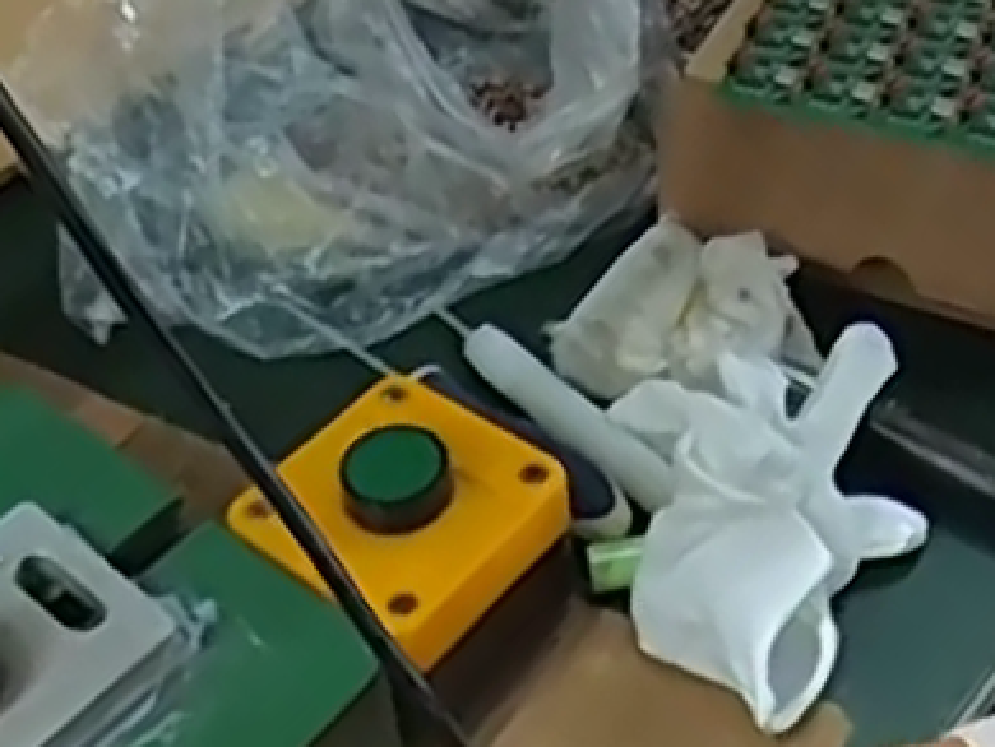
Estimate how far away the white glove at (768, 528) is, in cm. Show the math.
Edges: (768, 360), (768, 734)
Actual size: about 10.8 cm
Apparent size = 734 - 360 = 374 px
Focal length: about 1600 px
Depth = focal length * actual size / apparent size = 1600 * 10.8 / 374 = 46.2 cm
